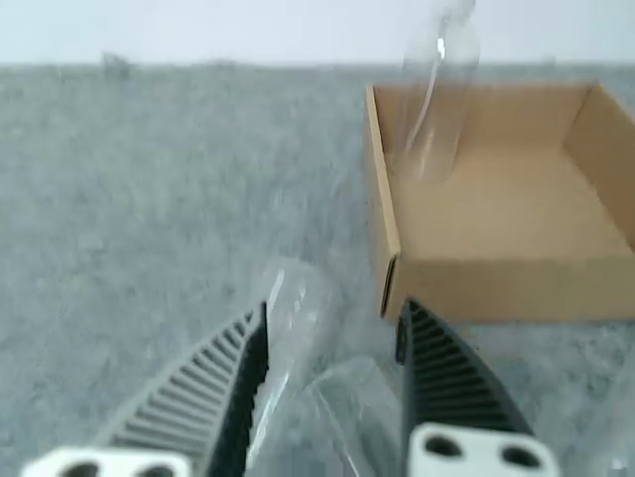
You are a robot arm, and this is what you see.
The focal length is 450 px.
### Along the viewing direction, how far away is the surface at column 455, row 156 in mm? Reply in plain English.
329mm or so.

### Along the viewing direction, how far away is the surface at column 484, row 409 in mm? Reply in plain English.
83mm or so.

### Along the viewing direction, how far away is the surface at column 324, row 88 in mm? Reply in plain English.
406mm or so.

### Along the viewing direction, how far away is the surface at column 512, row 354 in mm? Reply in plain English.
221mm or so.

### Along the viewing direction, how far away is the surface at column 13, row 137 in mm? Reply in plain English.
360mm or so.

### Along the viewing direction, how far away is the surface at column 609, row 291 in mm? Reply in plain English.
209mm or so.

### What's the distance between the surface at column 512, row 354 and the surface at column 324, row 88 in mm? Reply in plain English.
~282mm

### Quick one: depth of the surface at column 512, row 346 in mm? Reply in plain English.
Close to 224mm.

